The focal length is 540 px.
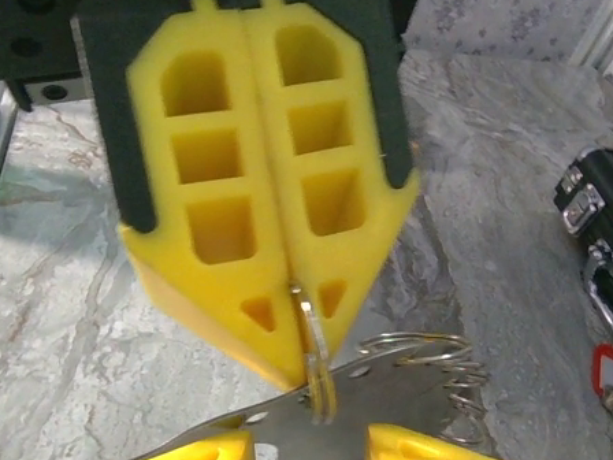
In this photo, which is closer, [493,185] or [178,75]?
[178,75]

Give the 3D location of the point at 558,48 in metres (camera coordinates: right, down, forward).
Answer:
(0.365, -0.262, 0.779)

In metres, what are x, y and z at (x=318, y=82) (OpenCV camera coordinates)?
(0.002, -0.024, 0.090)

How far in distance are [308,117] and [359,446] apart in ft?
0.223

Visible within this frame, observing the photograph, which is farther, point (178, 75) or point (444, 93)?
point (444, 93)

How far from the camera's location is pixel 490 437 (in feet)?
1.028

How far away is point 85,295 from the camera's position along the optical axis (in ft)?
1.089

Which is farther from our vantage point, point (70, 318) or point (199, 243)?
point (70, 318)

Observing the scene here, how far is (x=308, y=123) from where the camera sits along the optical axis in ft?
0.301

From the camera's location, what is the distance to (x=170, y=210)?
0.084m

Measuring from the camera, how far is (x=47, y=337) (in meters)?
0.307

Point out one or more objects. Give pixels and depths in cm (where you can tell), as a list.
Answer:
- red key (609,370): 36.5 cm
- ring (318,356)

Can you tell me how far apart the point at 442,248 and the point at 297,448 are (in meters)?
0.339

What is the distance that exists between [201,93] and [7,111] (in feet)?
1.392

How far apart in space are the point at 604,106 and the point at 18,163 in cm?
65.7

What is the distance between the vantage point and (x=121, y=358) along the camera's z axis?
306mm

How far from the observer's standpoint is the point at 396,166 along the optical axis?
0.092 metres

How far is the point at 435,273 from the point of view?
1.326 feet
